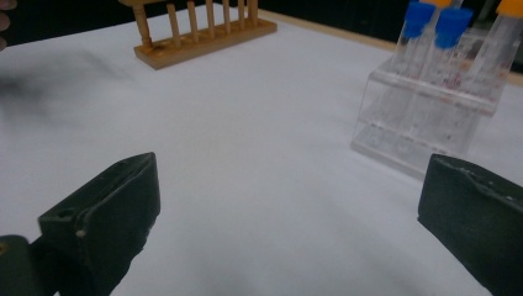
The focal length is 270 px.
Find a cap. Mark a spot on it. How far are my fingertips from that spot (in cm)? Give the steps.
Where the fingertips would meet: at (282, 163), depth: about 11.2 cm
Cap: at (454, 16), depth: about 15.5 cm
Ahead = object depth - fingertip depth = 15.5 - 11.2 = 4.3 cm
Right of the fingertips: about 10.4 cm
Down from the fingertips: about -8.3 cm
Straight-line distance = sqrt(ahead^2 + right^2 + down^2) = sqrt(4.3^2 + 10.4^2 + (-8.3)^2) = 14.0 cm
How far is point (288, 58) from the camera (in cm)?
40.0
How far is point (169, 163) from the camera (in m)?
0.23
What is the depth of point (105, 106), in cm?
30.1
